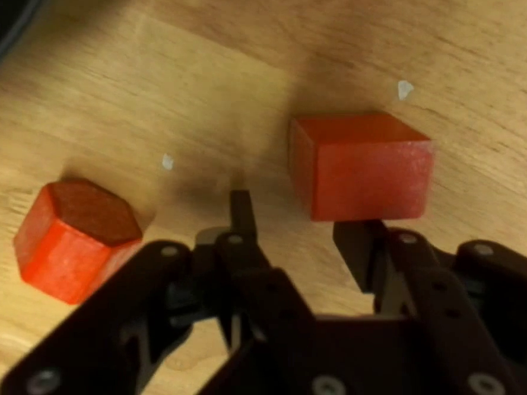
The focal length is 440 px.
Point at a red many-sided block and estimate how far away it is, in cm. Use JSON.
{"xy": [359, 153], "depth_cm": 12.7}
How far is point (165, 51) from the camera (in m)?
0.15
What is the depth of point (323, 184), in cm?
13.1
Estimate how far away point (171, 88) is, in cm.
15.8
